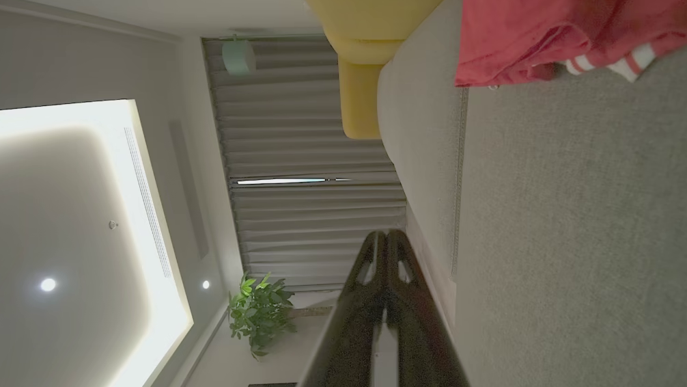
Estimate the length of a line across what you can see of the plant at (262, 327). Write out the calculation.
Real size ~ 70.9 cm
Edges: (258, 283), (265, 354)
Size in the image = sqrt((265 - 258)**2 + (354 - 283)**2) = 71 px
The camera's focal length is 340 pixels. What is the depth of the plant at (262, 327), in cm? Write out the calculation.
Depth = focal length * real size / size in the image = 340 * 70.9 / 71 = 339.5 cm
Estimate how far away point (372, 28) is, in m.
1.10
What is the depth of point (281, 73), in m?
3.35
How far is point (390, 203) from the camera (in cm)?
389.3
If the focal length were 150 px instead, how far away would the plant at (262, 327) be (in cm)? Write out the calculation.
Depth = focal length * real size / size in the image = 150 * 70.9 / 71 = 149.8 cm
